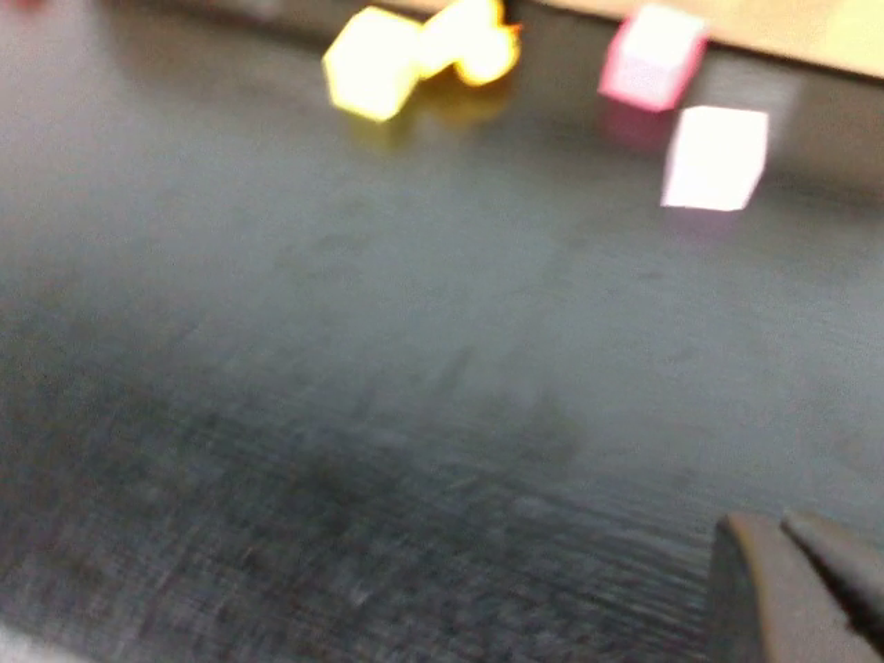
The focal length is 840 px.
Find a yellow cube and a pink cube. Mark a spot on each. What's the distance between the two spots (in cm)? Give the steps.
Yellow cube: pixel (369, 65), depth ~ 47.4 cm
Pink cube: pixel (655, 51), depth ~ 47.0 cm
Difference across the image ~ 16.0 cm
Depth difference = 47.4 - 47.0 = 0.4 cm
Distance = sqrt(difference across the image**2 + depth difference**2) = sqrt(16.0**2 + 0.4**2) = 16.0 cm
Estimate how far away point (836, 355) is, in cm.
42.3
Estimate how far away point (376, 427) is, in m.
0.412
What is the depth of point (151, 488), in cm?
40.2
